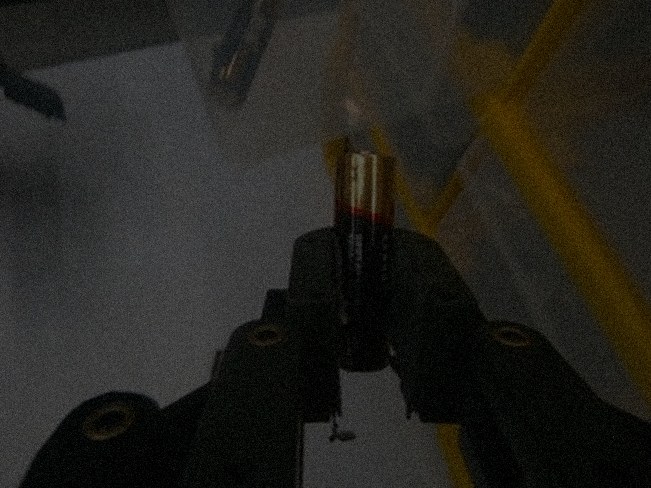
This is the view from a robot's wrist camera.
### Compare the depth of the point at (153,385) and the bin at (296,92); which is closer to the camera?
the bin at (296,92)

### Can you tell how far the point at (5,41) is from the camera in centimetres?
approx. 122.5 centimetres

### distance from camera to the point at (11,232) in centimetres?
approx. 35.6 centimetres

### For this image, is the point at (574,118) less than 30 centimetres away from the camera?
yes

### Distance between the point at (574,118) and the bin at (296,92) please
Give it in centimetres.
approx. 8.2 centimetres

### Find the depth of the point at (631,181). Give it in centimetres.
approx. 11.9 centimetres

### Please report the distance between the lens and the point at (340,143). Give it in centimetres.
approx. 35.6 centimetres

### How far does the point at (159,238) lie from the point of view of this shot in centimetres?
approx. 36.0 centimetres

